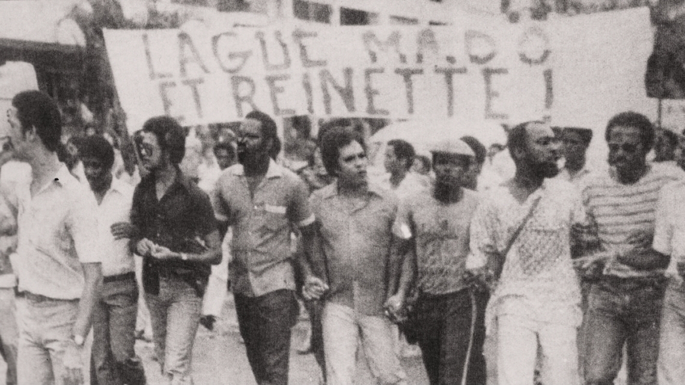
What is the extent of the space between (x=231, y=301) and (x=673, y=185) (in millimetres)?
6140

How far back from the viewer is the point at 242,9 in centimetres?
1027

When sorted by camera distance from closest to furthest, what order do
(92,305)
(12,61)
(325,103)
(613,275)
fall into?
(92,305)
(613,275)
(325,103)
(12,61)

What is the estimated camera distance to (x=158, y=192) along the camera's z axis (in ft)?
18.0

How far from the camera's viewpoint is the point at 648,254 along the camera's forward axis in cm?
522

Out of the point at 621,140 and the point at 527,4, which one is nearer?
the point at 621,140

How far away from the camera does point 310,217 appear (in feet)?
18.2

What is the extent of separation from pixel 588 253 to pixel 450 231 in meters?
0.79

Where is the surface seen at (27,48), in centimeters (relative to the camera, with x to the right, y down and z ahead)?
(-348, -160, 1036)

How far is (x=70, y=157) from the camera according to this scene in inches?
320

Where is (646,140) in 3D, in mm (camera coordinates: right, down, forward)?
(1766, -300, 5441)

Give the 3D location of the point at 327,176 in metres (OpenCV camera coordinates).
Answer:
(-0.13, -0.13, 8.01)

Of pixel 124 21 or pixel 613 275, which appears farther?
pixel 124 21

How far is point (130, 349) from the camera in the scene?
18.4ft

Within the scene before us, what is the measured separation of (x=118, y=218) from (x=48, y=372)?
1.43 meters

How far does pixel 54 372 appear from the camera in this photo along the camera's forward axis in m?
4.52

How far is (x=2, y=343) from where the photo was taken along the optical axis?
19.0 feet

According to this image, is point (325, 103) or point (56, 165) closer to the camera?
point (56, 165)

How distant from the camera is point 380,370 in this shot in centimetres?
520

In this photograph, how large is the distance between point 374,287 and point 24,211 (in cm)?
194

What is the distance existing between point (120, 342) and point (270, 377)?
93 cm

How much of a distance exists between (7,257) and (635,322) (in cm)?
394

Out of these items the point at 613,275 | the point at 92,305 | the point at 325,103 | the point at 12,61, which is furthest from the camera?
the point at 12,61
